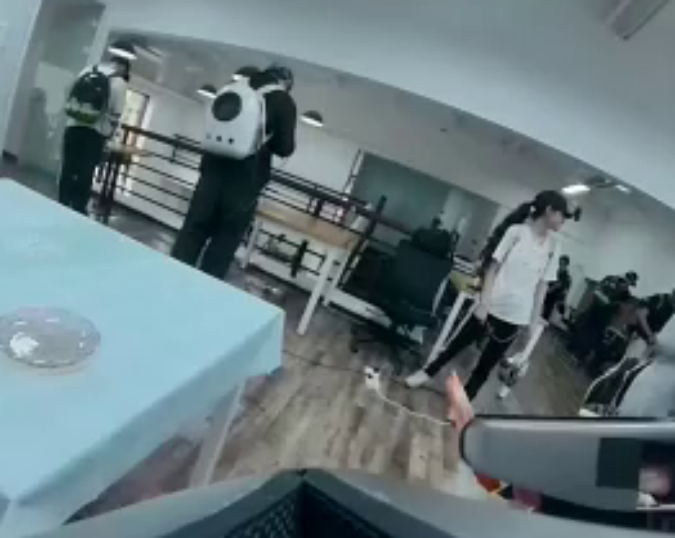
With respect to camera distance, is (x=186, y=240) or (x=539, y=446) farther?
(x=186, y=240)

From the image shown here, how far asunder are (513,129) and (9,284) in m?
3.629

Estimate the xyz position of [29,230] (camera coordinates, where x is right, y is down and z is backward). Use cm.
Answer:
(-79.0, -10.9, -82.1)

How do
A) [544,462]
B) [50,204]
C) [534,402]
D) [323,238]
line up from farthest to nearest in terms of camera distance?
[534,402]
[323,238]
[50,204]
[544,462]

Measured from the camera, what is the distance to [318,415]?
1859 mm

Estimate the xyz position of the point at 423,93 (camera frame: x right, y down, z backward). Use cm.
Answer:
(78.7, -156.0, -332.1)

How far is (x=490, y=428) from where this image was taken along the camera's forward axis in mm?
156

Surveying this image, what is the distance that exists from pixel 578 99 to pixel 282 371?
10.838ft

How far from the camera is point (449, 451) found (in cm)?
200.5

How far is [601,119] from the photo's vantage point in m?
3.018

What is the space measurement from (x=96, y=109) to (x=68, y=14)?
2.325m

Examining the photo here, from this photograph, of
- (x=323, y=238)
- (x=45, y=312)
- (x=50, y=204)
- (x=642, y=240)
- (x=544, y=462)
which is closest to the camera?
(x=544, y=462)

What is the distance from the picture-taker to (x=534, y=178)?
4.390m

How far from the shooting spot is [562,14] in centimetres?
287.1

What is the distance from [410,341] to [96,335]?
115.13 inches

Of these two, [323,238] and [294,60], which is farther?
[294,60]

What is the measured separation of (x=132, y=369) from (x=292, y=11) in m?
3.913

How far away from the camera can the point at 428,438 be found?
206.6 cm

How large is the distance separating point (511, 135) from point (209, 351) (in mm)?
3477

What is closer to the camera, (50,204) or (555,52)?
(50,204)

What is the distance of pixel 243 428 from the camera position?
1535mm

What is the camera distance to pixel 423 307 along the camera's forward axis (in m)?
3.030

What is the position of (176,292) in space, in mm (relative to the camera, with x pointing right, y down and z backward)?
(-379, 53, -863)
